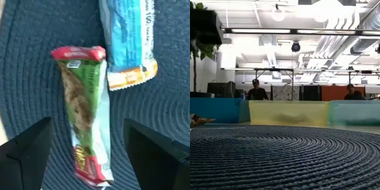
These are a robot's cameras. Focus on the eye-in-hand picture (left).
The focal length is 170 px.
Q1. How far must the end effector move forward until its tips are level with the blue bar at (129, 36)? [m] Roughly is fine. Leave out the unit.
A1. 0.03

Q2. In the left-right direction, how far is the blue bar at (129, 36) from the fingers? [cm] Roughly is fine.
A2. right: 3

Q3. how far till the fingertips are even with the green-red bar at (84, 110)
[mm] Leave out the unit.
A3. 24

